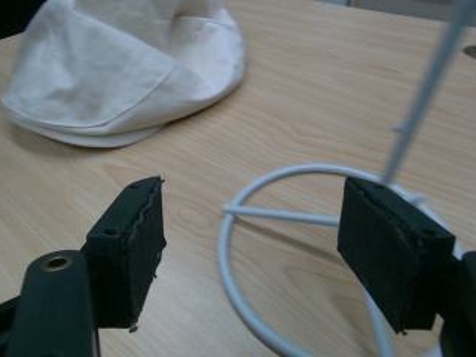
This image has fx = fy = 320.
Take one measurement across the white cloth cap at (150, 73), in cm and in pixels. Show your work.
Actual span: about 20.3 cm
Endpoints: (14, 73), (243, 73)
Apparent span = 243 - 14 = 229 px
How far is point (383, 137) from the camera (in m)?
0.261
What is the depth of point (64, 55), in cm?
25.4
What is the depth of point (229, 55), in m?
0.323
